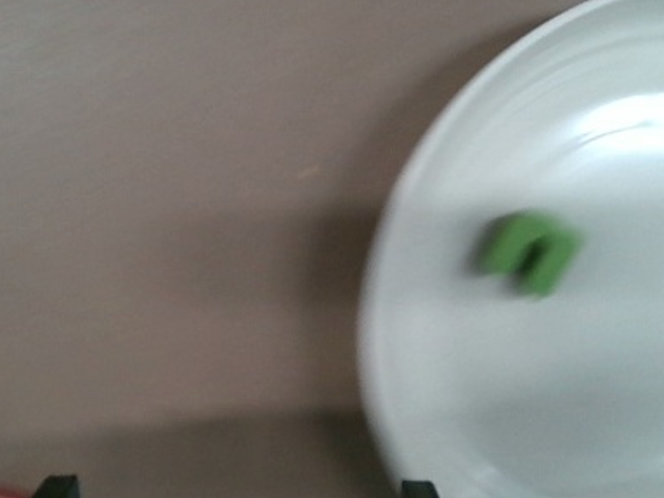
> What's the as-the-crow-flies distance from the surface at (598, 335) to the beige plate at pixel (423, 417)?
~6.6 cm.
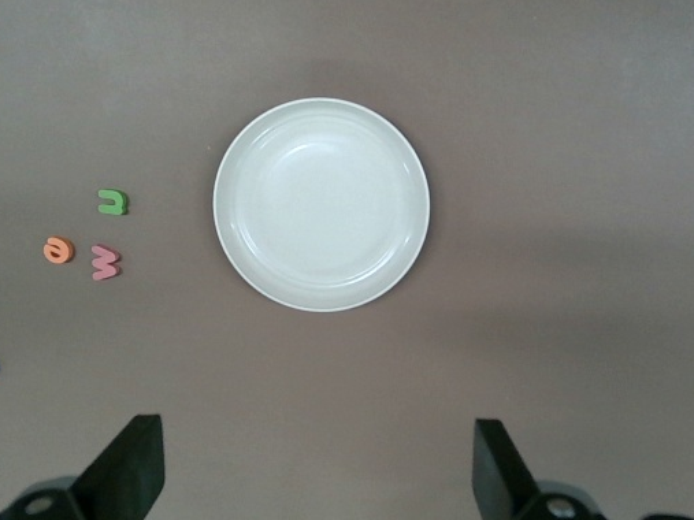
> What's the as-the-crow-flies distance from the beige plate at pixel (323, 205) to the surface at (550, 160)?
~21.8 cm.
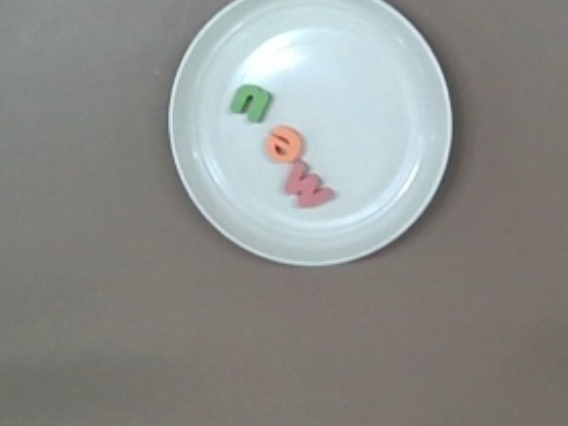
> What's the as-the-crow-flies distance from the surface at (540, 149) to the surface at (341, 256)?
~16.1 cm.
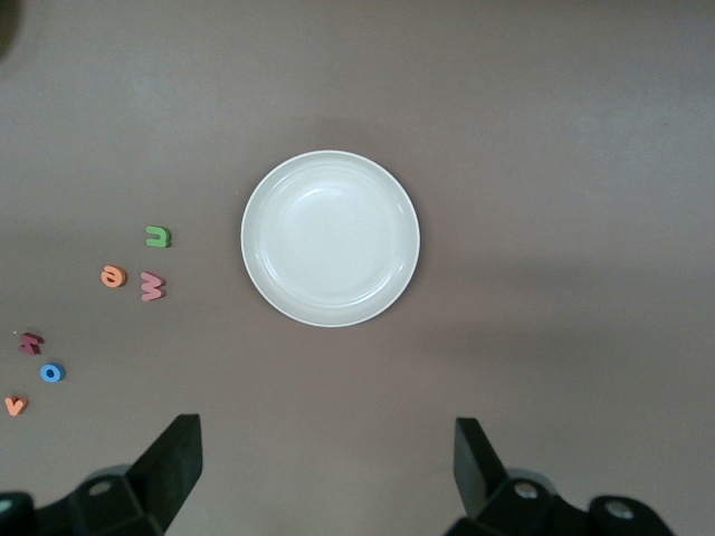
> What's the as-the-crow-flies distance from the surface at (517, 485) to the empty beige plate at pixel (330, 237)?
~41.1 cm.
